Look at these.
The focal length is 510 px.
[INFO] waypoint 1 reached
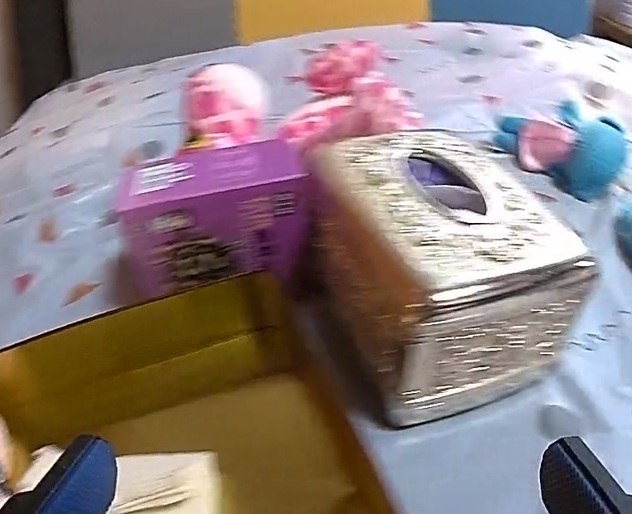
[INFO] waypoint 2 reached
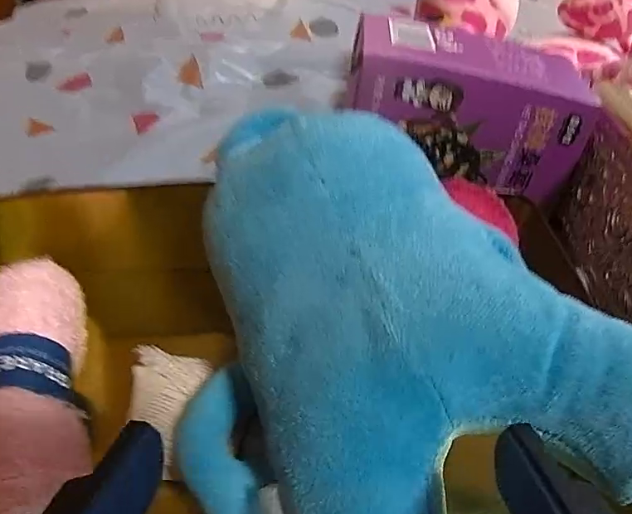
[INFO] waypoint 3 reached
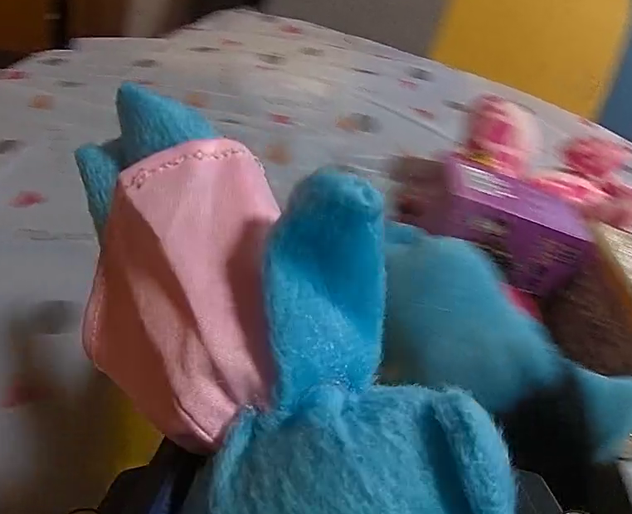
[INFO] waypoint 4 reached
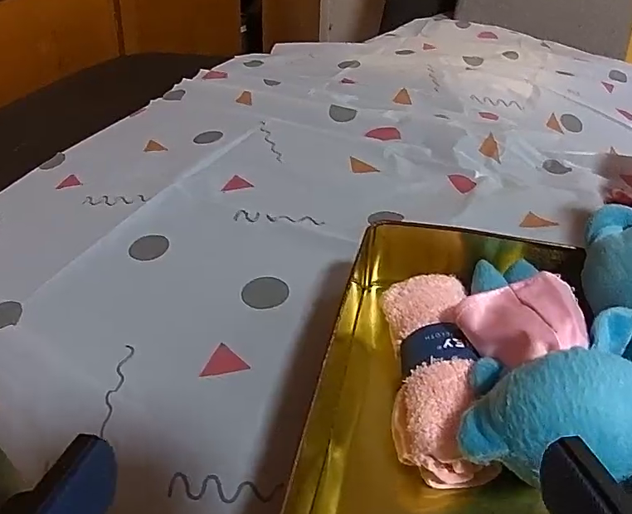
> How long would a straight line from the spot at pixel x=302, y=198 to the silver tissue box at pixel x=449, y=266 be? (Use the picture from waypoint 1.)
roughly 11.9 cm
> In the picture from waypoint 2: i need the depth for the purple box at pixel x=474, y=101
It's about 21.5 cm away.
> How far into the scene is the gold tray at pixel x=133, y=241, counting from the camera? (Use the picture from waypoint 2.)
Its depth is about 22.6 cm.
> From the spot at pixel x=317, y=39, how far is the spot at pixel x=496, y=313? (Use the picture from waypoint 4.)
It's about 144.6 cm.
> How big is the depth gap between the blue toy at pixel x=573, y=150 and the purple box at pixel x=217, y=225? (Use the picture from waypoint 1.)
13.8 cm, approximately.
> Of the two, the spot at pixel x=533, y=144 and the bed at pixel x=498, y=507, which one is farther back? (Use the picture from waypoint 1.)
The more distant is the spot at pixel x=533, y=144.
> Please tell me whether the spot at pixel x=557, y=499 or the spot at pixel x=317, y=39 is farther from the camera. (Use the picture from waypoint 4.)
The spot at pixel x=317, y=39, I'd say.
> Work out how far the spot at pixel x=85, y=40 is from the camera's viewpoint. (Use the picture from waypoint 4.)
Its depth is about 80.0 cm.
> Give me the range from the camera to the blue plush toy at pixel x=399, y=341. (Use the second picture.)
12.1 cm.
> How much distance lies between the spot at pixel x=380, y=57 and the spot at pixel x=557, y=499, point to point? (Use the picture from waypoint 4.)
Around 70.0 cm, point to point.
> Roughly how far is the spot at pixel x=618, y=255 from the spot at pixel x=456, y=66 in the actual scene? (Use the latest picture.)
That's roughly 48.3 cm.
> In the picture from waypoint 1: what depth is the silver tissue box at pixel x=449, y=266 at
The depth is 23.1 cm.
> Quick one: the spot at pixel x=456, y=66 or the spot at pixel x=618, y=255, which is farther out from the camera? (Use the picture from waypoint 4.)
My answer is the spot at pixel x=456, y=66.
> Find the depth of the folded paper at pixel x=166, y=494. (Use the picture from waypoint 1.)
About 23.3 cm from the camera.
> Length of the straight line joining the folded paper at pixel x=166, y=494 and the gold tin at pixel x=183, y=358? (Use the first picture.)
I'd say 11.1 cm.
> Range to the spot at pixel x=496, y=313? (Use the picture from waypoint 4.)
23.2 cm, roughly.
